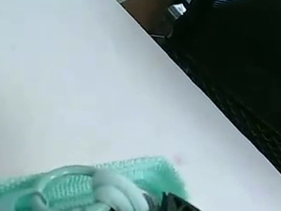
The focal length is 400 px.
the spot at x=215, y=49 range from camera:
59.7 centimeters
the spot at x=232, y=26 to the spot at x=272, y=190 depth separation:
10.4 centimeters
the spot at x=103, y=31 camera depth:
48.0 centimeters
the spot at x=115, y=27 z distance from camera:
49.2 centimeters
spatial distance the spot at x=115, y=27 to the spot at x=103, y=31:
2.0 centimeters
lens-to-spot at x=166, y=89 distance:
47.0 centimeters
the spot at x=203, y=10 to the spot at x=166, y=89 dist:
16.6 centimeters
